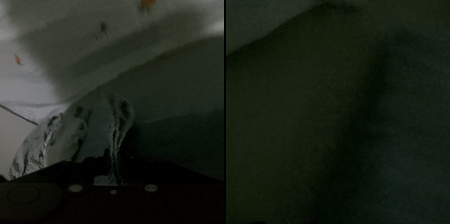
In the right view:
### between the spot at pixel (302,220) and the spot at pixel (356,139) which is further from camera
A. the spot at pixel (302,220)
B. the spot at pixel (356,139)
B

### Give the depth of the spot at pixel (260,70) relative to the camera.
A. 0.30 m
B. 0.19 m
B

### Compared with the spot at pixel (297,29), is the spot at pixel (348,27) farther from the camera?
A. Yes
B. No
A

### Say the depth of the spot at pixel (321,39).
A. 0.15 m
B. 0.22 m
B

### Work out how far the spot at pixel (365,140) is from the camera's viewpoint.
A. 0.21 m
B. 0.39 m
A

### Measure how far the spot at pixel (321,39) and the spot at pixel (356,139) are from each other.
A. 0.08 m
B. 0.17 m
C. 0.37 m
A

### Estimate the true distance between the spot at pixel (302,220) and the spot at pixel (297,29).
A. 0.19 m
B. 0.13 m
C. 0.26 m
B

